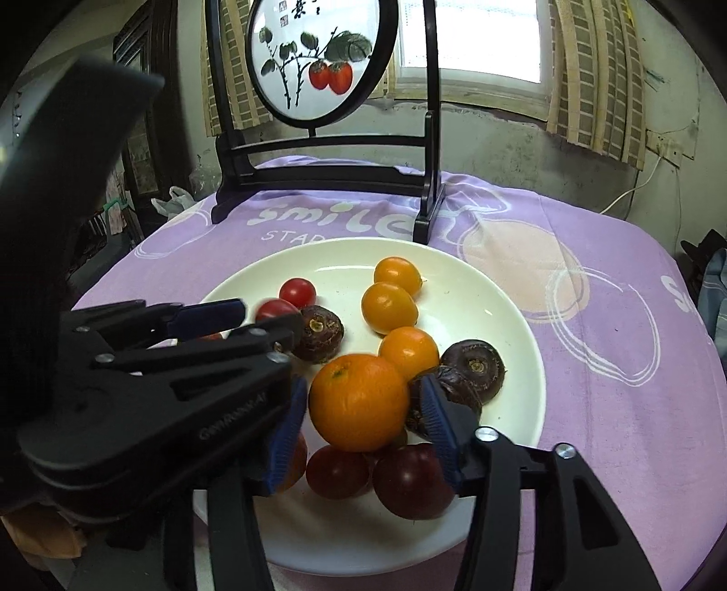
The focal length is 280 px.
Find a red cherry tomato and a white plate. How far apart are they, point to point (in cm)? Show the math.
Red cherry tomato: pixel (299, 292), depth ≈ 21.3 cm
White plate: pixel (314, 534), depth ≈ 10.7 cm
Gap across the image ≈ 13.0 cm
Depth gap = 21.3 - 10.7 = 10.6 cm
Total distance = √(gap across the image² + depth gap²) = √(13.0² + 10.6²) = 16.8 cm
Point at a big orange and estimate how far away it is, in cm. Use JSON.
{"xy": [359, 394], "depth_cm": 10.7}
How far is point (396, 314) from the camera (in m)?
0.187
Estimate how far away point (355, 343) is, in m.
0.204
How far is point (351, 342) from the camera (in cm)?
20.6
